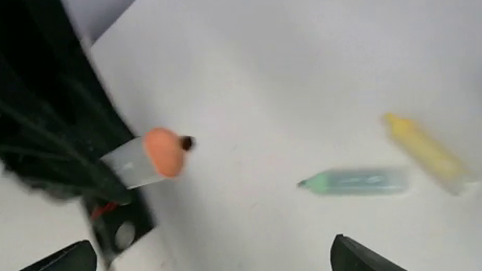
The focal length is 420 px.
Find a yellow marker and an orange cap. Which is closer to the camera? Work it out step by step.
Yellow marker: at (435, 158), depth ~ 36.0 cm
Orange cap: at (165, 148), depth ~ 17.6 cm
Compare the depths: 17.6 < 36.0
Closer: orange cap
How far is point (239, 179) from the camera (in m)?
0.47
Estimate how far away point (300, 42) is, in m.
0.47
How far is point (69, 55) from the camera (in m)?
0.22
